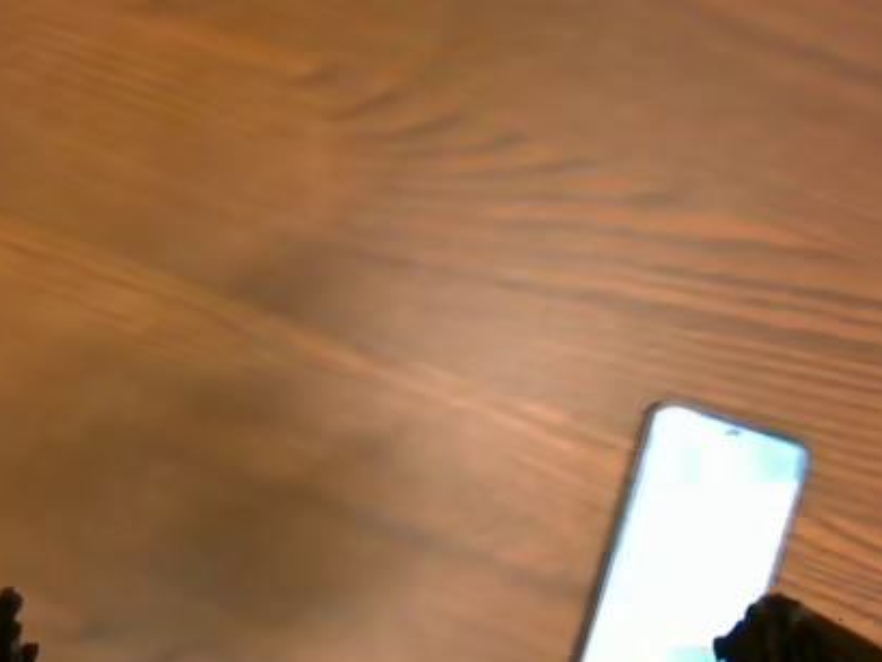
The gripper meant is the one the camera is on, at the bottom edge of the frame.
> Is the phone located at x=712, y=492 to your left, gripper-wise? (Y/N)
N
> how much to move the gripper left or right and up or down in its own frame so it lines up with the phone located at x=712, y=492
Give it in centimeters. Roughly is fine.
Move 17 centimeters to the right and 11 centimeters down.
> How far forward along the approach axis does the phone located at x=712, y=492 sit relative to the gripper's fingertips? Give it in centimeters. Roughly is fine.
About 20 centimeters along the axis.
